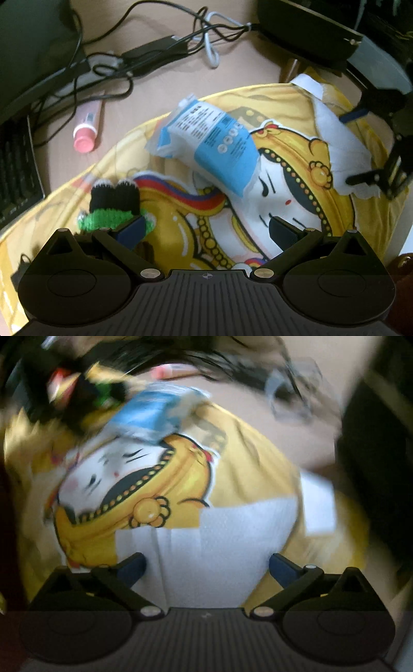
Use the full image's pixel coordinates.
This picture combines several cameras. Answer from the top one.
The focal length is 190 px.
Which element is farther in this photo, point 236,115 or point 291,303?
point 236,115

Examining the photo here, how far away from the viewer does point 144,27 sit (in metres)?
0.28

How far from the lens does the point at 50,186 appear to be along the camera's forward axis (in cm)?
19.5

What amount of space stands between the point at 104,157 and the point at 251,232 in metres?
0.18

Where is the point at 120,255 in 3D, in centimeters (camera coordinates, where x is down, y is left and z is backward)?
(3.5, 3.6, -7.0)

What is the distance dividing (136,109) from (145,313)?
0.26 metres

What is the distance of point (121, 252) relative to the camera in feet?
0.24

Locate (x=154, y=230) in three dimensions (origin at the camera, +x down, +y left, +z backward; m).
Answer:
(0.059, 0.052, -0.180)

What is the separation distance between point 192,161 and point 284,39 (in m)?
0.26

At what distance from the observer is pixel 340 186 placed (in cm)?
21.2

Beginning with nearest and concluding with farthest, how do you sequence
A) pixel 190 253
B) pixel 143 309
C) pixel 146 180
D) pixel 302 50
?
1. pixel 143 309
2. pixel 190 253
3. pixel 146 180
4. pixel 302 50

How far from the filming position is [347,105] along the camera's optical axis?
291 mm

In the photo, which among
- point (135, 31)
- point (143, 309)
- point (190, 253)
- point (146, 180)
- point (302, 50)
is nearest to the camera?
point (143, 309)

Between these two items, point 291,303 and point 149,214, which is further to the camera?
point 149,214

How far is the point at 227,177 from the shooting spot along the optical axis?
0.563ft

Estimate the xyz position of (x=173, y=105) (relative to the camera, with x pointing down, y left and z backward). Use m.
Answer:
(-0.093, 0.048, -0.261)

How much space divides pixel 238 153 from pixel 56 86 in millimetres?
217

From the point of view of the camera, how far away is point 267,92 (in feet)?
0.90

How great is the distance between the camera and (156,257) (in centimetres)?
16.8

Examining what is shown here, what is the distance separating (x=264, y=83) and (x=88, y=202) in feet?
1.03

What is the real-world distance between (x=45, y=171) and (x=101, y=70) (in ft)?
0.60

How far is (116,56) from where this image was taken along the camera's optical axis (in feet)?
0.83

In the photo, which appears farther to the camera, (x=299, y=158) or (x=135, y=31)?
(x=135, y=31)
